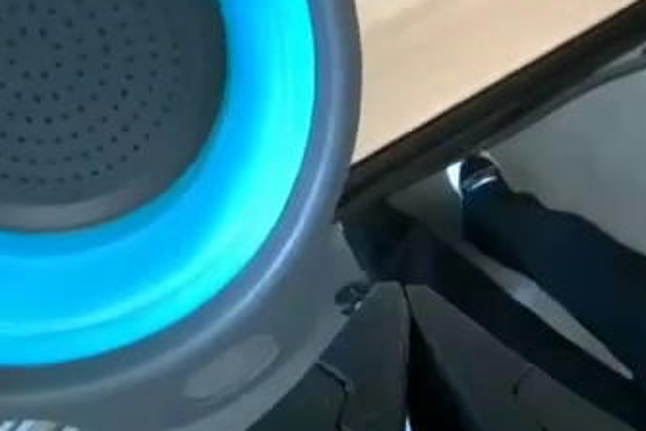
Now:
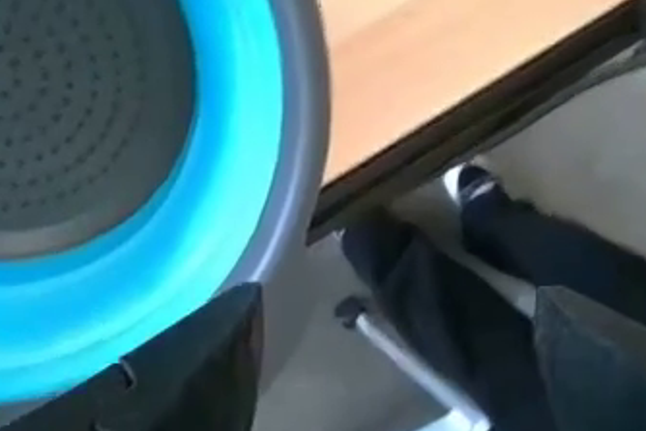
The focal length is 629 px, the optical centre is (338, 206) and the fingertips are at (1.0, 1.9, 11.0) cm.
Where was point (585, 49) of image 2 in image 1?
[596, 46]
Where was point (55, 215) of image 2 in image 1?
[90, 190]
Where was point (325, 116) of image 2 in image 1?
[356, 100]
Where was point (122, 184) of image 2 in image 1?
[154, 162]
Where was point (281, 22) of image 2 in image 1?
[317, 9]
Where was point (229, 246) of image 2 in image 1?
[260, 221]
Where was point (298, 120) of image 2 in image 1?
[330, 103]
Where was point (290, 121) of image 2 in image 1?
[322, 104]
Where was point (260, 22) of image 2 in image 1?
[295, 8]
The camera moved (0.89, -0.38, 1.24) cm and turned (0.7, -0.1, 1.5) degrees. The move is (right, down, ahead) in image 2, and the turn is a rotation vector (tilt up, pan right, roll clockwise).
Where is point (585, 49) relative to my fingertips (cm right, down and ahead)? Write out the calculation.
Same point in image 1: (596, 46)
Lens distortion: small
Corrected for the turn = (596, 46) rotated by (-0.7, 0.1, -1.5) degrees = (592, 47)
Disparity in x = 592 - 585 = 7 px, too small to triangulate
Depth by eye ≈ 29.3 cm
Right of the camera = (x - centre x) × depth / focal length = (585 - 338) × 29.3 / 629 = 11.5 cm
Down from the camera = (y - centre y) × depth / focal length = (49 - 206) × 29.3 / 629 = -7.3 cm
Offset = (right, down, depth) - fingertips = (11.5, -7.3, 29.3) - (1.0, 1.9, 11.0) = (10.5, -9.2, 18.3) cm
If I closed now, would that point be between the fingertips? no
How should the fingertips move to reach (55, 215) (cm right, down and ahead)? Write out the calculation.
Same point in image 1: (90, 190)
Lens distortion: small
Corrected for the turn = (90, 190) rotated by (-0.7, 0.1, -1.5) degrees = (91, 204)
Disparity in x = 91 - 55 = 36 px
Pixels from centre = 91 - 338 = -247 px
Depth = (focal length × move right - pixels from centre × move ahead) / disparity = (629 × 0.89 - (-247) × 1.24) / 36 = (559.81 - (-306.28)) / 36 = 866.09 / 36 = 24.1 cm
Right of the camera = (x - centre x) × depth / focal length = (55 - 338) × 24.1 / 629 = -10.8 cm
Down from the camera = (y - centre y) × depth / focal length = (215 - 206) × 24.1 / 629 = 0.3 cm
Offset = (right, down, depth) - fingertips = (-10.8, 0.3, 24.1) - (1.0, 1.9, 11.0) = (-11.8, -1.6, 13.1) cm
If I closed now, would that point be between the fingertips? no
